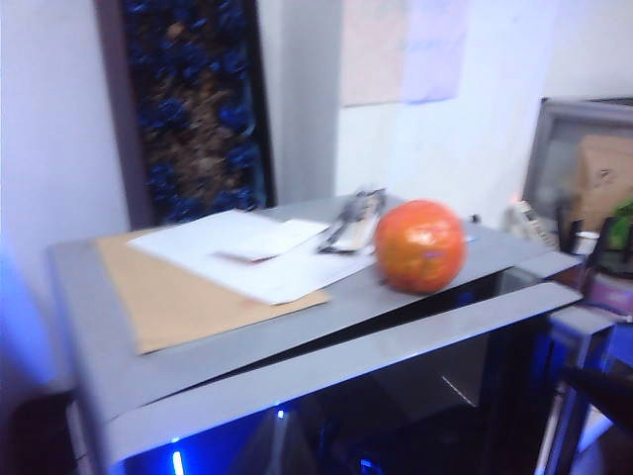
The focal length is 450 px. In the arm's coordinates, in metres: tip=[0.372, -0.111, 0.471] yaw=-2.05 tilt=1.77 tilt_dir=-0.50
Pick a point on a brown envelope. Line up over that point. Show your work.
Brown envelope: at (189, 302)
Going straight down, the gripper lands: below the picture
Offset right in the picture ≈ -0.098 m
Offset up in the picture ≈ 0.236 m
Picture right, in the arm's axes = (cos(yaw), sin(yaw)) = (cos(-2.05), sin(-2.05)) = (-0.461, -0.887)
Picture up, in the arm's axes = (-sin(yaw), cos(yaw)) = (0.887, -0.461)
Move = offset right * picture right + offset up * picture up = -0.098 * (-0.461, -0.887) + 0.236 * (0.887, -0.461) = (0.255, -0.022) m
Target = tip + move = (0.372, -0.111) + (0.255, -0.022) = (0.627, -0.133) m
Length of the move = sqrt(0.255^2 + (-0.022)^2) = 0.256 m
Lined up to begin with (within 0.02 m)? 0.256 >= 0.02, so no
